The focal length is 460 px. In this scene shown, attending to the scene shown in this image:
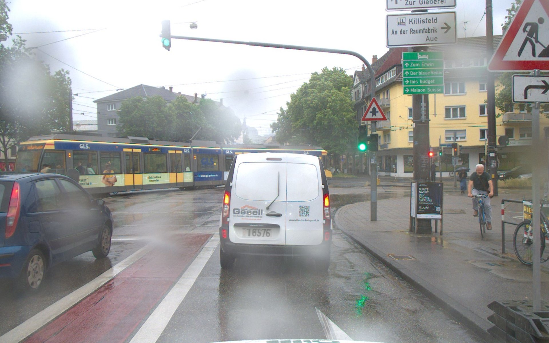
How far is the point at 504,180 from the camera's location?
33997mm

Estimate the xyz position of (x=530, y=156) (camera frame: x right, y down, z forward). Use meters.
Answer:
(29.37, -1.37, 53.89)

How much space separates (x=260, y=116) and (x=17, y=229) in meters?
3.42

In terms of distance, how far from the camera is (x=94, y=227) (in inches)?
290

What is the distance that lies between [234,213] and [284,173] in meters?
0.93

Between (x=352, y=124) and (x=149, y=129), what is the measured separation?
1322 inches

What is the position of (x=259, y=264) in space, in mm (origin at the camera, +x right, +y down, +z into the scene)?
(-282, 1342, 6759)

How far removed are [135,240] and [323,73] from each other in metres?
6.09

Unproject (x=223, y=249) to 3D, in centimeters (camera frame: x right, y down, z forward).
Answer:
(-82, 113, 679)

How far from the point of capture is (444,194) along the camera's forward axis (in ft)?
37.8

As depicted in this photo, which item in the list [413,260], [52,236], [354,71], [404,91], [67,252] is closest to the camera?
[52,236]

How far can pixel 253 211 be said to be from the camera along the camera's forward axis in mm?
6885

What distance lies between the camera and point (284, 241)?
6.80 metres

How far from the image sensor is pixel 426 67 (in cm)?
1143

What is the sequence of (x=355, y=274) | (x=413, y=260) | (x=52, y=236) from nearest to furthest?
(x=52, y=236) < (x=355, y=274) < (x=413, y=260)

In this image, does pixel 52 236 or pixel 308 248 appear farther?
pixel 308 248

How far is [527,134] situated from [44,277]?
58.1m

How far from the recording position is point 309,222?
682 cm

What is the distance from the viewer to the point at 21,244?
5431 millimetres

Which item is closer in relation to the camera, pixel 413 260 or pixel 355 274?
pixel 355 274

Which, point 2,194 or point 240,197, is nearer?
point 2,194

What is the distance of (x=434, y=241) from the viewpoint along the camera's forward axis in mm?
11727

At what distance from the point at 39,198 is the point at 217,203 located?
2347 mm
